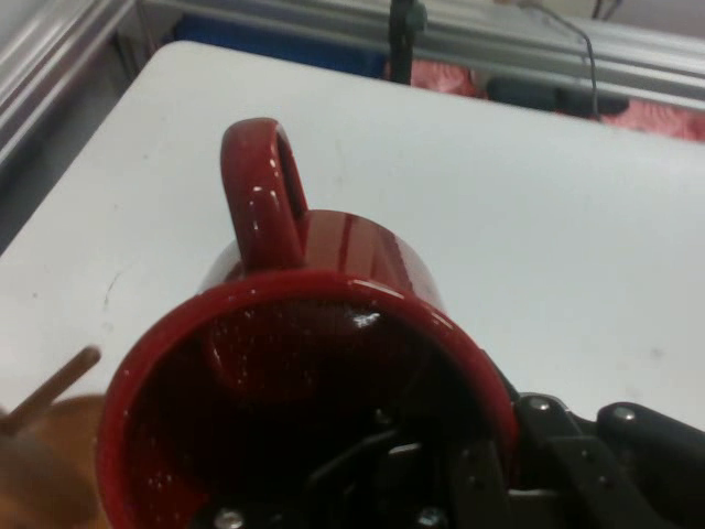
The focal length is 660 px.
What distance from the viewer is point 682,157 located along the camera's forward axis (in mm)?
611

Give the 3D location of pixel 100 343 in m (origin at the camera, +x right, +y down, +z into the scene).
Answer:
(-0.192, 0.061, 0.510)

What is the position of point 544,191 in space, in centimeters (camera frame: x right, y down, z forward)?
(16.9, -6.4, 59.0)

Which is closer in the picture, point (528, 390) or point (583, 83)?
point (528, 390)

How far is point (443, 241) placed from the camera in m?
0.56

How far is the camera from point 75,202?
0.59m

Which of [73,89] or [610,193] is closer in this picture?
[610,193]

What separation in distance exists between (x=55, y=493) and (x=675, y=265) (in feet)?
1.56

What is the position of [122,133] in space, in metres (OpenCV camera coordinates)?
(-0.220, -0.124, 0.641)

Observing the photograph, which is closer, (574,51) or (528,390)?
(528,390)

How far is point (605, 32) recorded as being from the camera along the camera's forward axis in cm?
79.6

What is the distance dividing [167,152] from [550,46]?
470 millimetres

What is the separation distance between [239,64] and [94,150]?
0.17 meters

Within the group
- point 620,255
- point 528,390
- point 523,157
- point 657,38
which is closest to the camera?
point 528,390

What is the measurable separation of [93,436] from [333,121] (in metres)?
0.36

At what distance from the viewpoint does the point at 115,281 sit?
54.2 centimetres

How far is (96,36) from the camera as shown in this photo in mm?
865

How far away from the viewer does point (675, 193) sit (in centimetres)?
58.5

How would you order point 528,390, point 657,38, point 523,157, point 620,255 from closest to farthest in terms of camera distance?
point 528,390 < point 620,255 < point 523,157 < point 657,38

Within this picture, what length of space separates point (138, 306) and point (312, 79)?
300mm

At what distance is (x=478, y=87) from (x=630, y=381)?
581mm

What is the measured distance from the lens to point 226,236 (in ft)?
1.86

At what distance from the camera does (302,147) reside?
628mm
